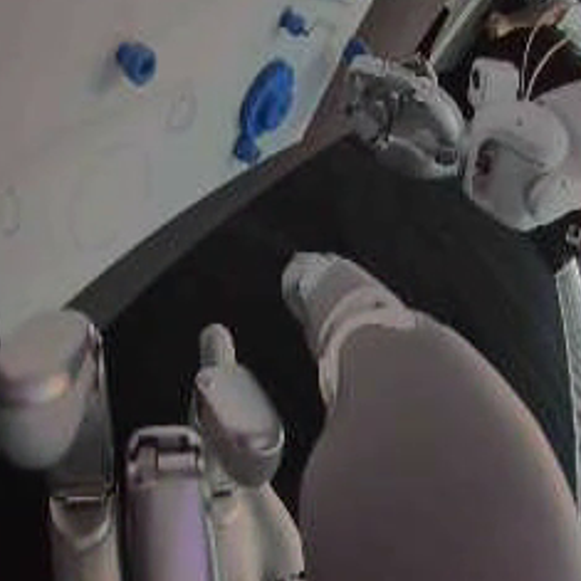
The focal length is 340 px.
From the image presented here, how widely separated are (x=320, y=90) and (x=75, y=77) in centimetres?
32.8

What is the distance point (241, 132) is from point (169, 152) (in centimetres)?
8.8

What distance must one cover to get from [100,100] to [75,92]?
1.7 cm

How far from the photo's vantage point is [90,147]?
152 mm

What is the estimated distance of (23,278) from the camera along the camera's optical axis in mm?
152

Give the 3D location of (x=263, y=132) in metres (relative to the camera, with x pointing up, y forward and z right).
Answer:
(0.116, 0.299, -0.025)

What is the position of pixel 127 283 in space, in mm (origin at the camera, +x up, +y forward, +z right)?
(11, 279, -144)

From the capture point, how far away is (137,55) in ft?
0.402

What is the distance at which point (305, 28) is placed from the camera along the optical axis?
233mm

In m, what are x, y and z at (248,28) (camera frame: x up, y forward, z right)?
(0.143, 0.207, -0.029)

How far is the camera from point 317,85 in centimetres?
37.8

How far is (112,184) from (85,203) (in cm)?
2.0

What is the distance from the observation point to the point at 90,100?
0.130 metres

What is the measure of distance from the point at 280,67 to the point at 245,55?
46 millimetres

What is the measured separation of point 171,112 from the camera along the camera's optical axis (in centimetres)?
19.8

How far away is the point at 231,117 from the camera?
0.872 feet

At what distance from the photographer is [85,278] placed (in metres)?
0.211

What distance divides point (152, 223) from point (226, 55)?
116 millimetres
